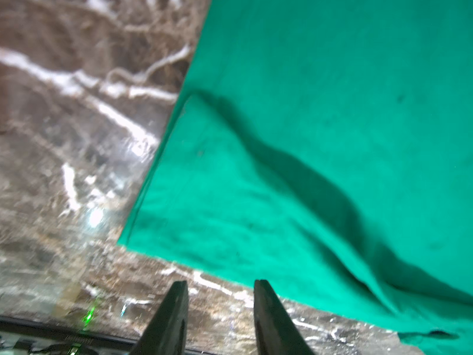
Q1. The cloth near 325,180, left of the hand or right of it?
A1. Right, that's it.

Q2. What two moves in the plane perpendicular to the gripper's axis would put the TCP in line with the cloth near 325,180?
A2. You'd move 7.0 centimeters right and 2.7 centimeters up.

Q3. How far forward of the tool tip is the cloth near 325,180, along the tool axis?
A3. The cloth near 325,180 is 5.4 centimeters ahead.

